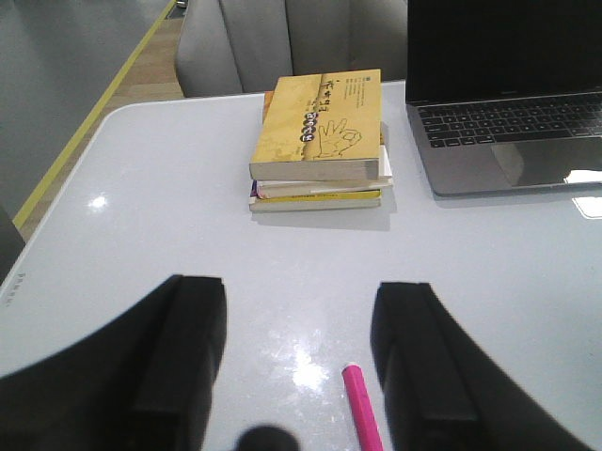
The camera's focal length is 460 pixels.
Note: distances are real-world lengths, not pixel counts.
From point <585, 137> to point <19, 320> it is 67.2 cm.
From point <417, 313> to point <588, 141> it is 58.5 cm.
From point <379, 25> to point <506, 61> it is 34.0 cm.
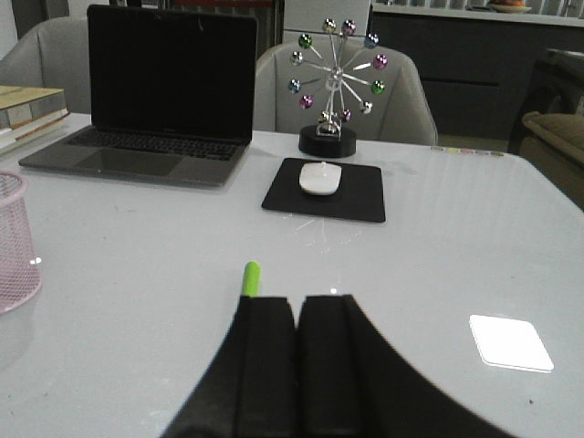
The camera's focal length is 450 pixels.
From point <101, 219> to point <526, 360> it is 46.2 cm.
From point <380, 377> to point <468, 421> it is 1.6 cm.
From point <259, 103> to point <392, 60> it is 30.9 cm.
